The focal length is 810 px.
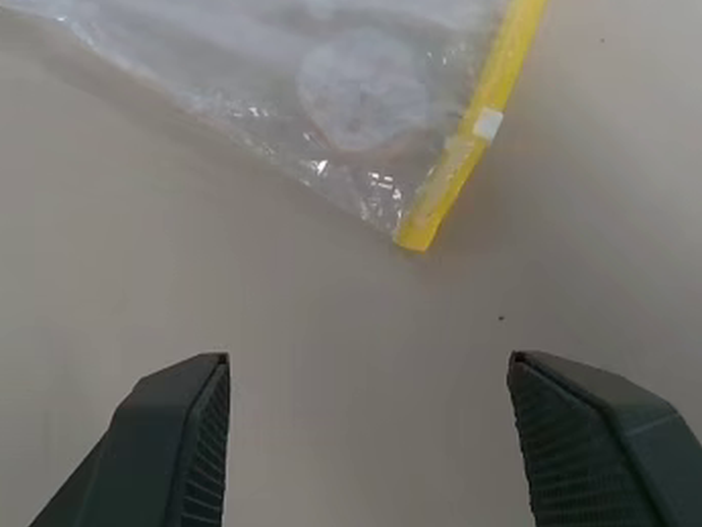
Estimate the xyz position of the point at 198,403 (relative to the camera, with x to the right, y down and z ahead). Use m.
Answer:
(-0.015, 0.014, 0.077)

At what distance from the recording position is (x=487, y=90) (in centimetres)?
25.4

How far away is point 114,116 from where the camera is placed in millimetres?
214

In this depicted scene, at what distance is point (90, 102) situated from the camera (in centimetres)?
21.4

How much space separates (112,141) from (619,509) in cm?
17.3

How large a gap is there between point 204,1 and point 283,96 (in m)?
0.04

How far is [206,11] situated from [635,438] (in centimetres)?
20.4

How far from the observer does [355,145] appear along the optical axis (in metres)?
0.23

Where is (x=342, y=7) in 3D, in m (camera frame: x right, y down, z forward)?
(-0.003, -0.080, 0.259)

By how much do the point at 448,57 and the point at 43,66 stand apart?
122 millimetres

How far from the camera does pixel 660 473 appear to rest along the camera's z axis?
0.226 ft

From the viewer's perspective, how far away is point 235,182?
8.42 inches

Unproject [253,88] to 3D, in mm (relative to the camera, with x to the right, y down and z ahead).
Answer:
(-28, -50, 232)

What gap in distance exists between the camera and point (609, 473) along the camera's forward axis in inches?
2.87

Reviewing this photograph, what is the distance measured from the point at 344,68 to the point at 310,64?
0.01m

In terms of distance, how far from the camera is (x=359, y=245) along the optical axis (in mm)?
214

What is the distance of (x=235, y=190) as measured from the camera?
0.21 meters

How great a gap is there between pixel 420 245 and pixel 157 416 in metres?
0.15
